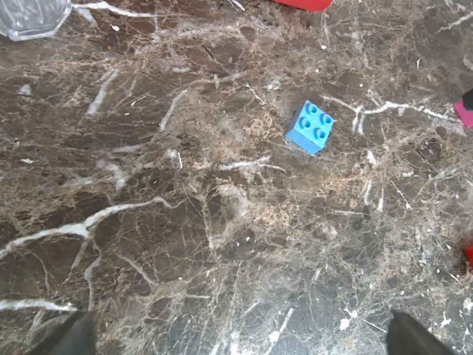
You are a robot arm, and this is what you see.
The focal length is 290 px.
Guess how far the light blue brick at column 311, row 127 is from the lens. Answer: Depth: 26.2 cm.
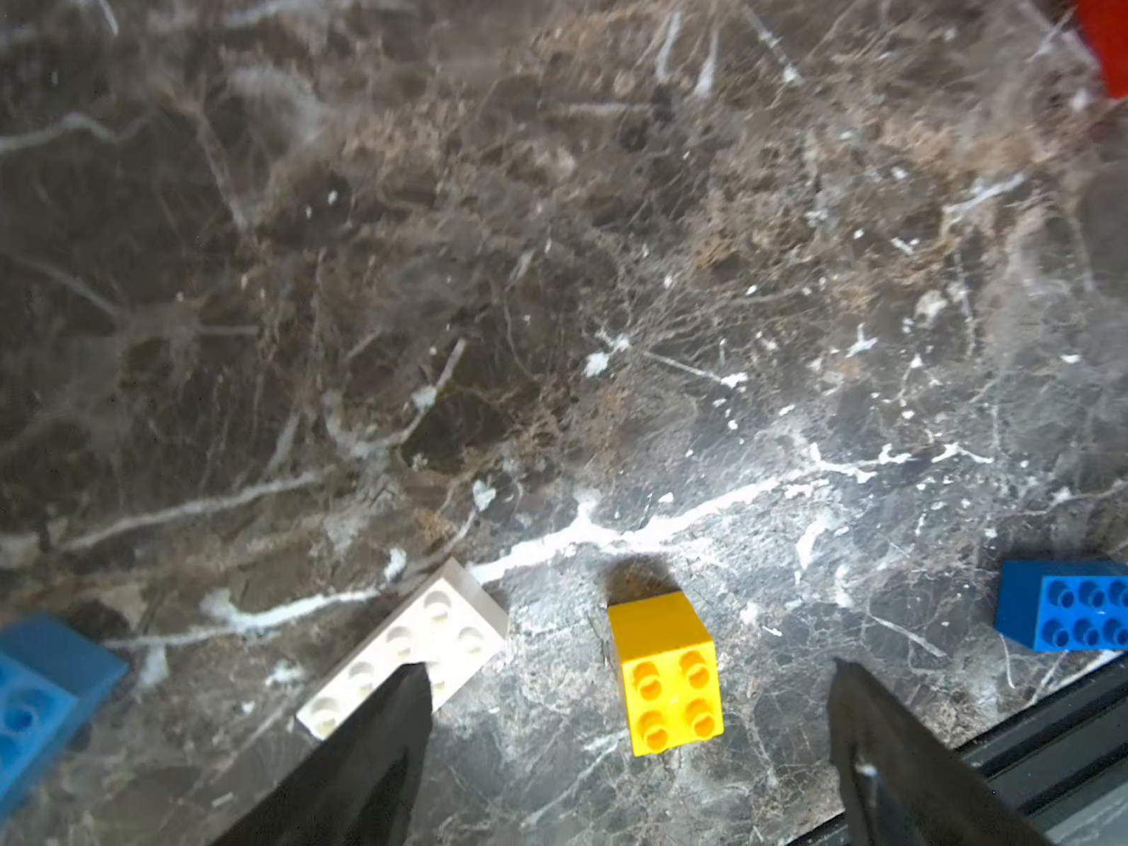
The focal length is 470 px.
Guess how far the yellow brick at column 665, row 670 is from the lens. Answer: Depth: 15.6 cm.
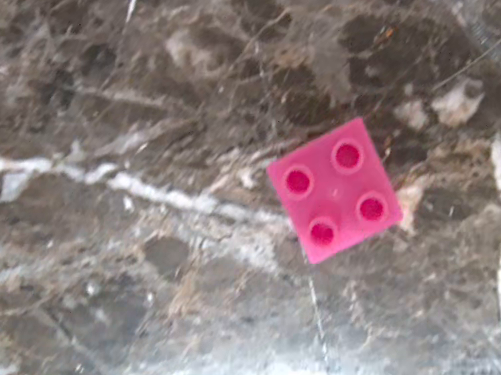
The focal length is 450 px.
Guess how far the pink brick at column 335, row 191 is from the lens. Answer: Depth: 13.5 cm.
